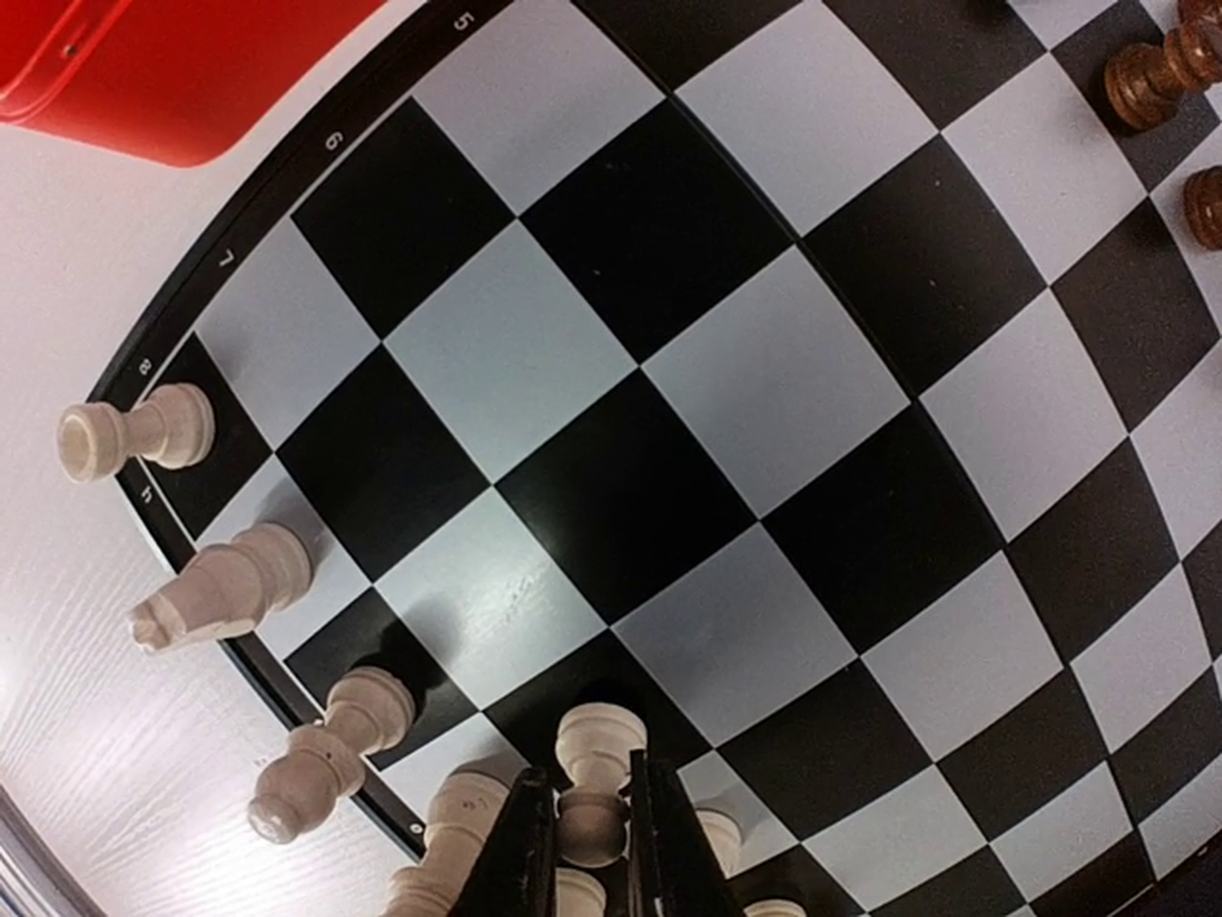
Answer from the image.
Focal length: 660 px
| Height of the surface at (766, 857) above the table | 0.6 inches |
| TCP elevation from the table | 1.5 inches |
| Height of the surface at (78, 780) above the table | 0.0 inches |
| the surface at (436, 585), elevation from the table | 0.6 inches |
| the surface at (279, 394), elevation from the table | 0.6 inches |
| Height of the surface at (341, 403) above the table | 0.6 inches |
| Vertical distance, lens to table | 4.7 inches |
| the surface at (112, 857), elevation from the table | 0.0 inches |
